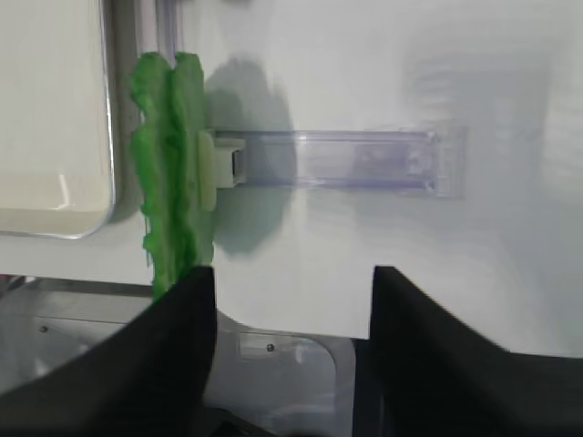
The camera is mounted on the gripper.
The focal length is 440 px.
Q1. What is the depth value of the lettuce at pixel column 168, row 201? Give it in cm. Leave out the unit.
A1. 17.5

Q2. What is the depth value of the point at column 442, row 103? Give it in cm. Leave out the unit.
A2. 24.9

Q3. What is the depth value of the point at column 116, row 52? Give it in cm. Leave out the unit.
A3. 26.9

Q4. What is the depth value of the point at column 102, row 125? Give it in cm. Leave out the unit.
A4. 27.9

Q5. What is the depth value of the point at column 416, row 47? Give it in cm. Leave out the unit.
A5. 24.5

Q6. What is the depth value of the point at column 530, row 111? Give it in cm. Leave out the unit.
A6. 24.4

